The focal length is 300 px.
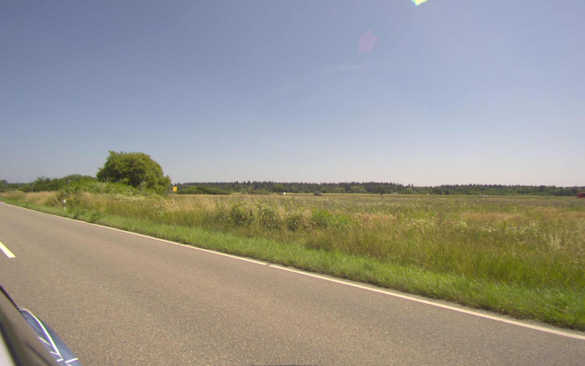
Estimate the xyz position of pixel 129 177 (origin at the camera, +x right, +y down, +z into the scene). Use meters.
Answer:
(-17.14, -0.52, 32.77)

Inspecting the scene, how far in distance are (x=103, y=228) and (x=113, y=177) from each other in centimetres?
2320

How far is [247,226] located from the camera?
10.6 m

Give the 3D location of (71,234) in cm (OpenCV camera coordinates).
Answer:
(-752, 178, 1058)

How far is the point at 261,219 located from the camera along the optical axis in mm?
11841

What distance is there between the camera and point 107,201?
2120 centimetres

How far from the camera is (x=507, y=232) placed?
11.7m

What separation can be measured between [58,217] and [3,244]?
472 inches

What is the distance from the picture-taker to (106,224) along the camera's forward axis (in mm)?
13320

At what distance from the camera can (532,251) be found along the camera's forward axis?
8.39m

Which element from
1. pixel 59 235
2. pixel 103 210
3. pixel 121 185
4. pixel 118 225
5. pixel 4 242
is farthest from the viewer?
pixel 121 185

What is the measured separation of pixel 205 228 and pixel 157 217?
15.7 feet

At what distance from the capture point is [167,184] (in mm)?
36034

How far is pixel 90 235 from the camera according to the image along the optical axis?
10262 mm

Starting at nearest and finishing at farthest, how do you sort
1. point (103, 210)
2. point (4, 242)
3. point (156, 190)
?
point (4, 242)
point (103, 210)
point (156, 190)

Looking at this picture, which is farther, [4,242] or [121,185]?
[121,185]

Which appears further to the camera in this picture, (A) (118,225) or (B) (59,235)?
(A) (118,225)

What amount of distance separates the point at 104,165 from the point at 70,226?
81.1 ft

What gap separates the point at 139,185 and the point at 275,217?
85.2 ft

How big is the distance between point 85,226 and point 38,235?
10.5 feet

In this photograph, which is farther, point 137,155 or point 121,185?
point 137,155

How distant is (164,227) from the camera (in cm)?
1214

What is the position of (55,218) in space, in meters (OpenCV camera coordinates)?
(-13.33, 2.04, 17.41)
